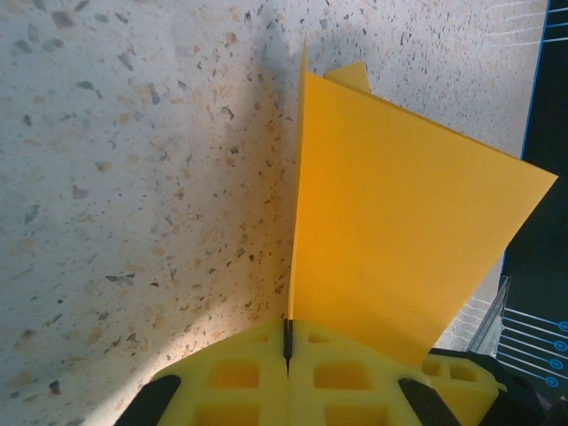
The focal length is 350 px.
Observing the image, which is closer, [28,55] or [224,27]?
[28,55]

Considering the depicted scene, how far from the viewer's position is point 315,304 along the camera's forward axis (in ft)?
0.378

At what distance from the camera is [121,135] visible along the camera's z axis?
76 millimetres

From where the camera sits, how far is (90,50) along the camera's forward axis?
6.8cm

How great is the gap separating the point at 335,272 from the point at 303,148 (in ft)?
0.133

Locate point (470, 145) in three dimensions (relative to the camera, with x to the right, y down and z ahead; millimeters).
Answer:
(51, -18, 94)

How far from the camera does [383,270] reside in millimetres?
108

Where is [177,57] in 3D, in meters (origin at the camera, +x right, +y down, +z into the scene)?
(-0.025, -0.037, 0.082)

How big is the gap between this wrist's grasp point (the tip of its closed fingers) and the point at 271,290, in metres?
0.032

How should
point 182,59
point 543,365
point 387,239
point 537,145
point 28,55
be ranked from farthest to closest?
1. point 543,365
2. point 537,145
3. point 387,239
4. point 182,59
5. point 28,55

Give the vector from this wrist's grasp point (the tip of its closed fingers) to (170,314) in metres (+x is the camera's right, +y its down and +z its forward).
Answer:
(-0.032, -0.006, 0.001)

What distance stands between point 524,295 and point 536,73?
34.3cm

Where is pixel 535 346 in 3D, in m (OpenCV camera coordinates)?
(0.418, 0.222, 0.567)

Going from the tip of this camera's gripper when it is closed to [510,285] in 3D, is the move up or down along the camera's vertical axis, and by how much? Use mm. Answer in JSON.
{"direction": "down", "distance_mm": 87}

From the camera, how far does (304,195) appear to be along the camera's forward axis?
0.104 m

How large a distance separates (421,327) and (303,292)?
0.135ft

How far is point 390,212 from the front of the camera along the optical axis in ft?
0.331

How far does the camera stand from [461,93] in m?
0.239

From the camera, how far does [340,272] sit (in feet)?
0.361

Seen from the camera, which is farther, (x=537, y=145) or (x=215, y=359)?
(x=537, y=145)

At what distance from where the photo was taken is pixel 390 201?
0.100 metres

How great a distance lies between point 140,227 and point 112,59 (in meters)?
0.037

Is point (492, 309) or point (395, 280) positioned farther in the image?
point (492, 309)

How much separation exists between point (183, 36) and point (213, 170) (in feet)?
0.111

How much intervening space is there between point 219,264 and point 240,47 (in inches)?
2.44

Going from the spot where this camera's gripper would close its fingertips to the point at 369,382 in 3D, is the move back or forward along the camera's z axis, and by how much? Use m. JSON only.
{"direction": "back", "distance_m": 0.030}

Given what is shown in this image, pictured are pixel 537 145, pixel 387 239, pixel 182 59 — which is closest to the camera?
pixel 182 59
